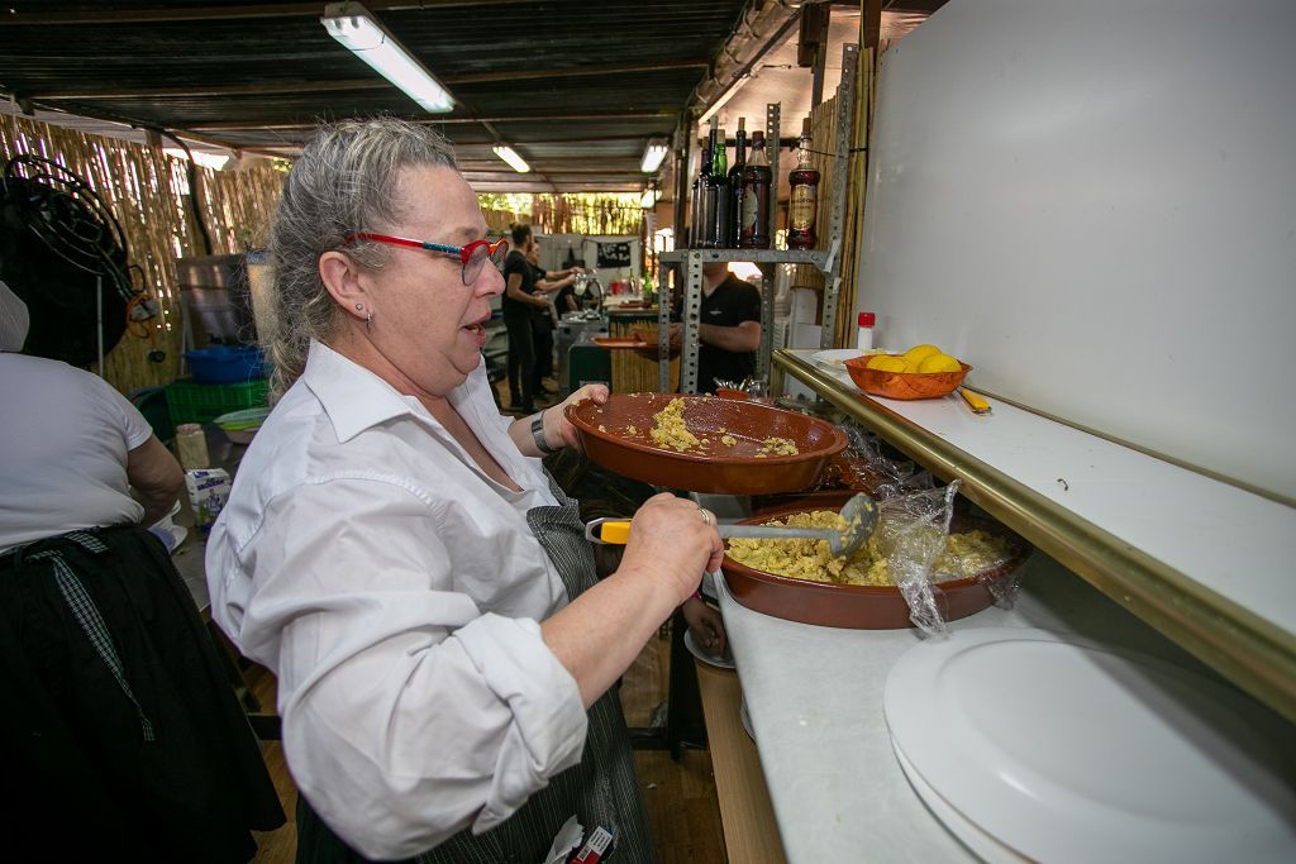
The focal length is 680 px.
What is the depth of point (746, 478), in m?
0.853
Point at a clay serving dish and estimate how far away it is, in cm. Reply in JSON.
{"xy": [863, 597], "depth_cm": 74.4}
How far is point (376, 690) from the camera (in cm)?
50.0
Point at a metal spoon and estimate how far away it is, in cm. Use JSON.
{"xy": [835, 539], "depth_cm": 80.6}
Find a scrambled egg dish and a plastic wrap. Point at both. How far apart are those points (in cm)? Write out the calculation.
Scrambled egg dish: at (861, 562), depth ≈ 85.7 cm
Plastic wrap: at (916, 548), depth ≈ 79.6 cm
Offset across the image ≈ 5.4 cm
Depth offset = 85.7 − 79.6 = 6.1 cm
Total distance = √(offset across the image² + depth offset²) = √(5.4² + 6.1²) = 8.1 cm
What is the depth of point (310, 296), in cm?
76.1
